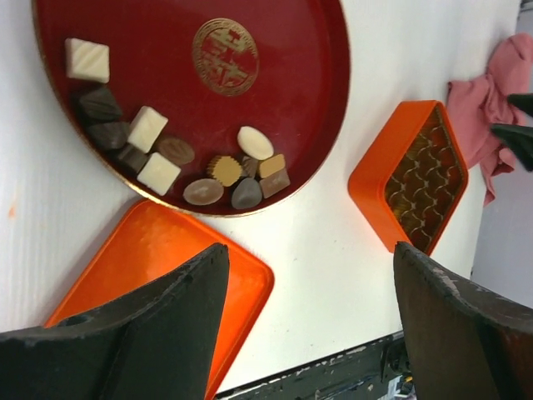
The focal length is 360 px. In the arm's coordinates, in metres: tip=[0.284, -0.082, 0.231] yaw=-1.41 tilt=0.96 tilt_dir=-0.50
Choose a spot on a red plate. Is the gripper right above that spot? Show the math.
Red plate: at (278, 92)
Where the gripper would land: (152, 193)
Offset right in the picture: about 0.146 m
Offset up in the picture: about 0.093 m
Picture right, in the arm's axes = (cos(yaw), sin(yaw)) = (cos(-1.41), sin(-1.41)) = (0.160, -0.987)
Picture up, in the arm's axes = (-sin(yaw), cos(yaw)) = (0.987, 0.160)
Move = offset right * picture right + offset up * picture up = 0.146 * (0.160, -0.987) + 0.093 * (0.987, 0.160) = (0.115, -0.129) m
Target = tip + move = (0.284, -0.082) + (0.115, -0.129) = (0.399, -0.211) m
Length of the move = sqrt(0.115^2 + (-0.129)^2) = 0.173 m
Lined up (within 0.02 m)? 0.173 >= 0.02, so no
